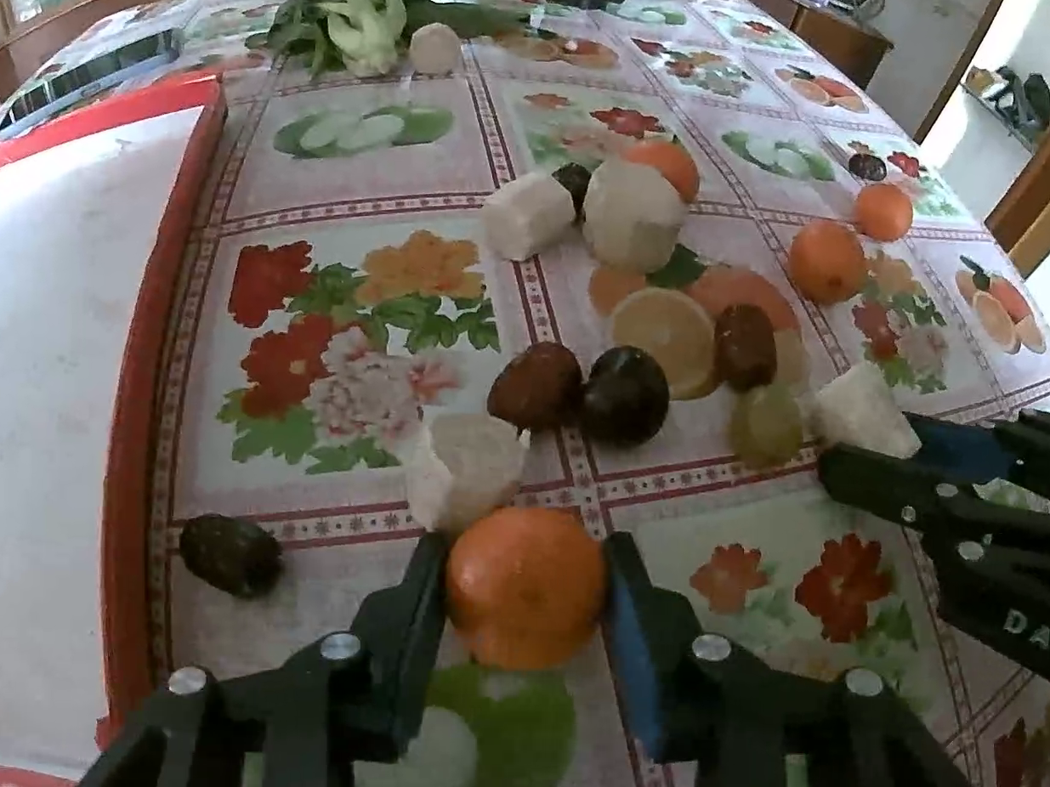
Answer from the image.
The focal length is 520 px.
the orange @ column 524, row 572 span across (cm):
3
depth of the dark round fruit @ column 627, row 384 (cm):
14
